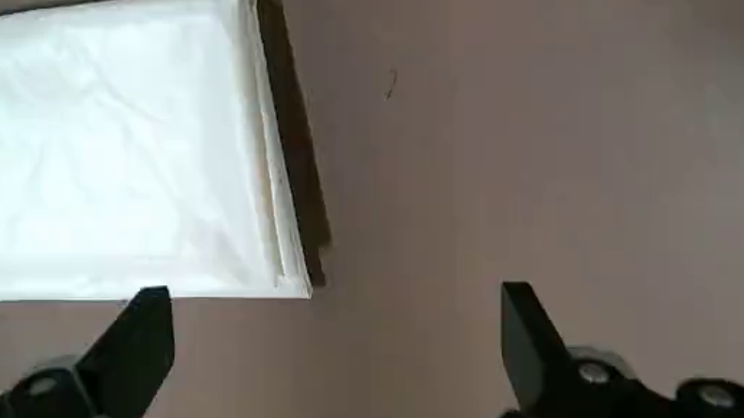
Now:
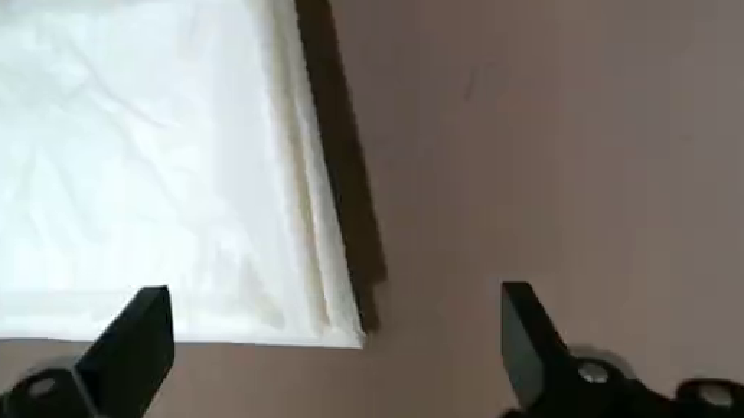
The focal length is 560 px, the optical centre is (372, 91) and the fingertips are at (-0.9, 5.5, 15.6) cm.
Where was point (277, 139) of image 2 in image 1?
[245, 138]
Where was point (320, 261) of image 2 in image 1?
[278, 234]
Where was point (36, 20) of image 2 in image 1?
[58, 34]
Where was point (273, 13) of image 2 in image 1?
[244, 36]
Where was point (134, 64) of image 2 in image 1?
[135, 71]
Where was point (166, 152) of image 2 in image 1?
[158, 142]
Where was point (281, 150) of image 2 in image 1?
[249, 147]
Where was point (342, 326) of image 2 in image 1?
[294, 282]
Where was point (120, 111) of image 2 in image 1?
[121, 108]
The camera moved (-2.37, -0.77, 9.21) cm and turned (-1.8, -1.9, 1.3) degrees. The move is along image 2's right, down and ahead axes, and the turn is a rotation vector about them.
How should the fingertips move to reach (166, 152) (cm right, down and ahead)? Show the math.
Same point in image 1: (158, 142)
Lens distortion: small
Corrected for the turn = (158, 142) rotated by (1.8, 1.9, -1.3) degrees = (181, 128)
Parallax in y = 128 − 152 = -24 px
Pixels from centre = 128 − 91 = 37 px
Depth = (focal length × move down − pixels from centre × move ahead) ÷ parallax = (560 × (-0.77) − 37 × 9.21) ÷ (-24) = (-431.2 − 340.77) ÷ (-24) = -771.97 ÷ (-24) = 32.2 cm
Right of the camera = (x − centre x) × depth ÷ focal length = (166 − 372) × 32.2 ÷ 560 = -11.8 cm
Down from the camera = (y − centre y) × depth ÷ focal length = (152 − 91) × 32.2 ÷ 560 = 3.5 cm
Offset = (right, down, depth) − fingertips = (-11.8, 3.5, 32.2) − (-0.9, 5.5, 15.6) = (-10.9, -2.0, 16.6) cm
Is that point where the fingertips would close? no
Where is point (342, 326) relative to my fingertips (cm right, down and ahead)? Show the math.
Same point in image 1: (294, 282)
Lens distortion: small
Corrected for the turn = (294, 282) rotated by (1.8, 1.9, -1.3) degrees = (318, 263)
Parallax in y = 263 − 326 = -63 px
Pixels from centre = 263 − 91 = 172 px
Depth = (focal length × move down − pixels from centre × move ahead) ÷ parallax = (560 × (-0.77) − 172 × 9.21) ÷ (-63) = (-431.2 − 1584.12) ÷ (-63) = -2015.32 ÷ (-63) = 32.0 cm
Right of the camera = (x − centre x) × depth ÷ focal length = (342 − 372) × 32.0 ÷ 560 = -1.7 cm
Down from the camera = (y − centre y) × depth ÷ focal length = (326 − 91) × 32.0 ÷ 560 = 13.4 cm
Offset = (right, down, depth) − fingertips = (-1.7, 13.4, 32.0) − (-0.9, 5.5, 15.6) = (-0.8, 7.9, 16.4) cm
Is that point where the fingertips would close? no
